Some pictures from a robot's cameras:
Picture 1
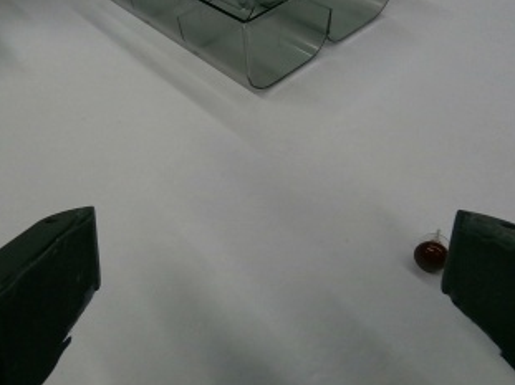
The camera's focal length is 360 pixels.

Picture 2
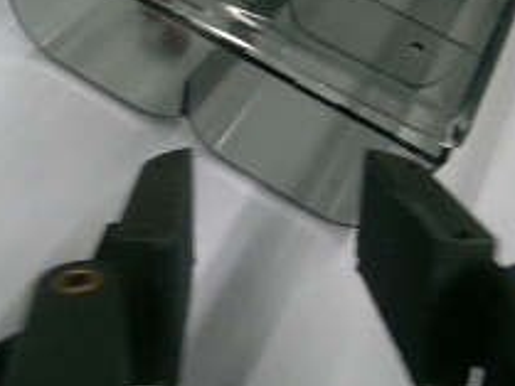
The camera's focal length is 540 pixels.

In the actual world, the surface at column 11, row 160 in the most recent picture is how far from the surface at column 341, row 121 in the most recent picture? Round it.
9 centimeters.
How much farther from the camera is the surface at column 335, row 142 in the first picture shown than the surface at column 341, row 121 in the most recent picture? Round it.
6 centimeters.
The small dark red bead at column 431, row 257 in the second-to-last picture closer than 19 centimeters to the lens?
Yes.
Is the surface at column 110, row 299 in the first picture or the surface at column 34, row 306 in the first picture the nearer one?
The surface at column 34, row 306 in the first picture.
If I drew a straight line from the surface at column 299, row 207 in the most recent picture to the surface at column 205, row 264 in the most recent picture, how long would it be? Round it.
3 centimeters.
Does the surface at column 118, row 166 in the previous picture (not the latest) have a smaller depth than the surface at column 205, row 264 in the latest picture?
No.
